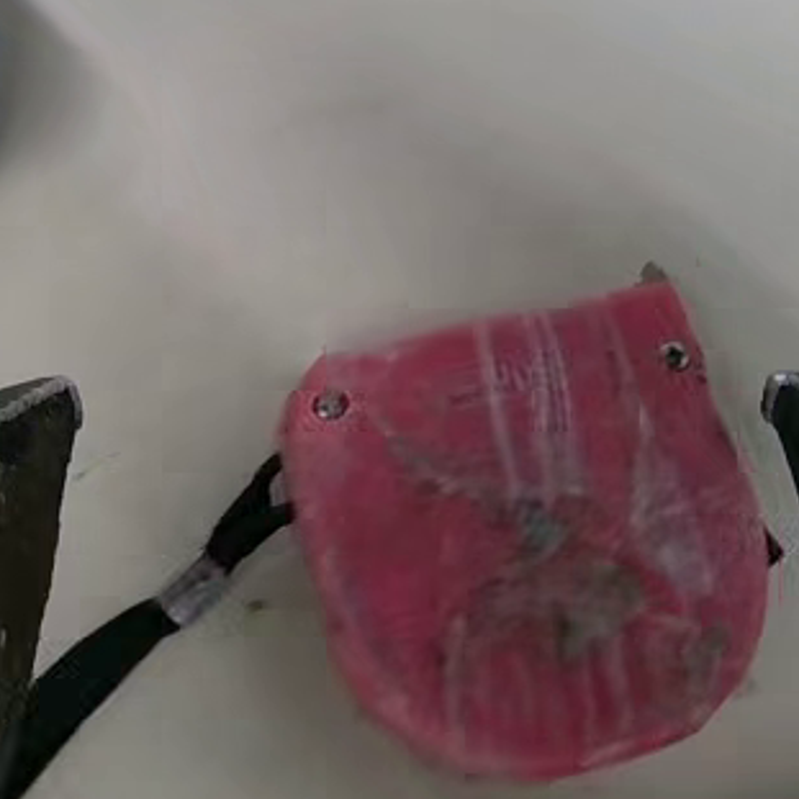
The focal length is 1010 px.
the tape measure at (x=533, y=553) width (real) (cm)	5.3
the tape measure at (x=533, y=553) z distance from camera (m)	0.118
